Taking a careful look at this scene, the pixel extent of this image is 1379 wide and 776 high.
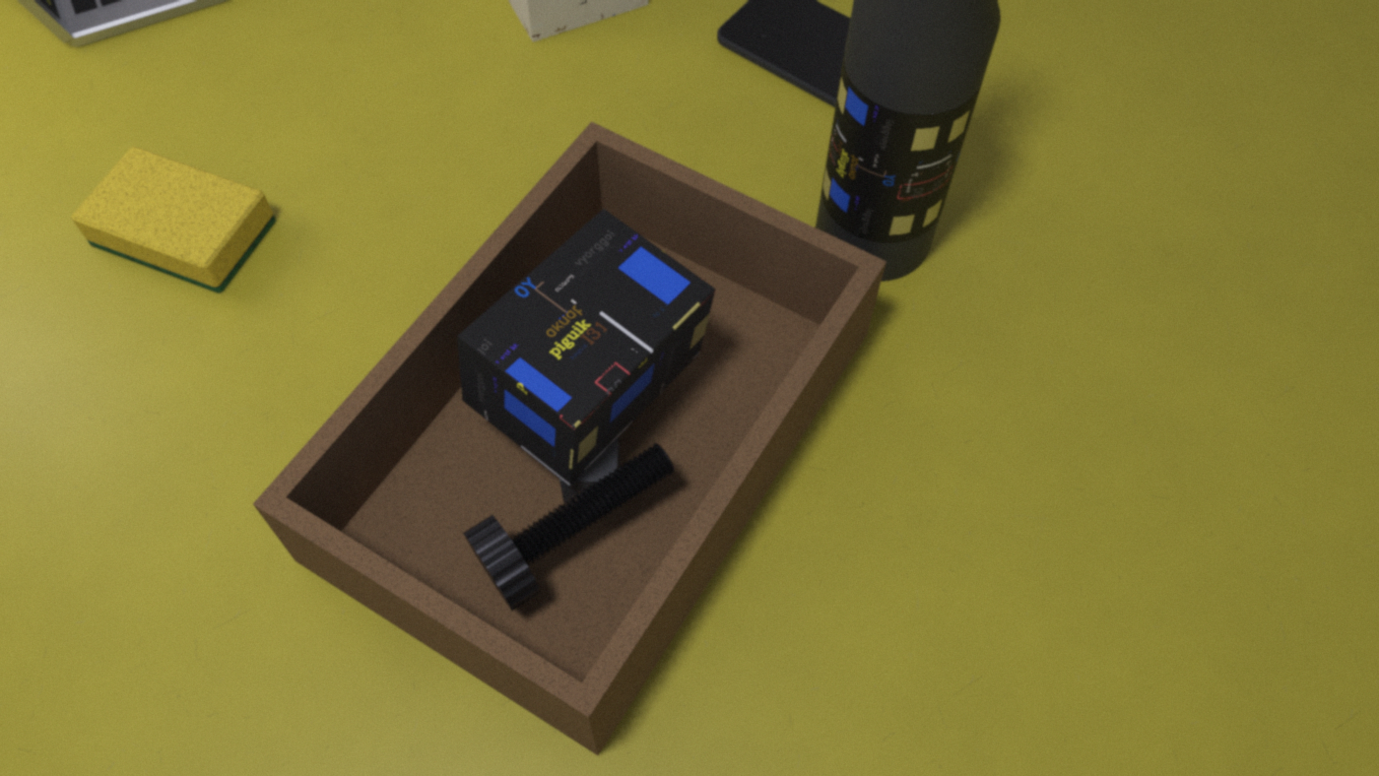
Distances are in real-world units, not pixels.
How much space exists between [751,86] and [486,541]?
406mm

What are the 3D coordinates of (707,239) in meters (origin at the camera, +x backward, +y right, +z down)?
(-0.712, 0.011, -0.091)

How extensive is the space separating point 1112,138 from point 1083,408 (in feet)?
0.732

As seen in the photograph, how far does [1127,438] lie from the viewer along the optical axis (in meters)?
0.682

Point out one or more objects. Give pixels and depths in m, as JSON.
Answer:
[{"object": "bolt", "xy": [559, 525], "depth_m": 0.603}]

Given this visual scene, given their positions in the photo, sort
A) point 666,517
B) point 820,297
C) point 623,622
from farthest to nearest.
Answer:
point 820,297
point 666,517
point 623,622

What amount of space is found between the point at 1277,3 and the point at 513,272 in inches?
24.46

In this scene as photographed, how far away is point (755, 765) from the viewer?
1.916 ft

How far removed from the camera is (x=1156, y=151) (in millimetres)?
797

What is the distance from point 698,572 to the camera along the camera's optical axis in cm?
59.3

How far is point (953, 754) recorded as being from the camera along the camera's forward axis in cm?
58.8

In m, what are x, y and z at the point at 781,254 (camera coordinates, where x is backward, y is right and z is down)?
(-0.682, 0.054, -0.079)

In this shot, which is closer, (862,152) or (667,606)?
(667,606)

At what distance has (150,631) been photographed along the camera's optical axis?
24.23 inches

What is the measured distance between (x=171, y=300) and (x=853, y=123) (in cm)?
43.3

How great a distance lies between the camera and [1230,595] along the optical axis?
0.633 metres

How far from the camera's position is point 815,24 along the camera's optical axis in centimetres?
84.4

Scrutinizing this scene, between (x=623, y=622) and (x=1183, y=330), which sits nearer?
(x=623, y=622)
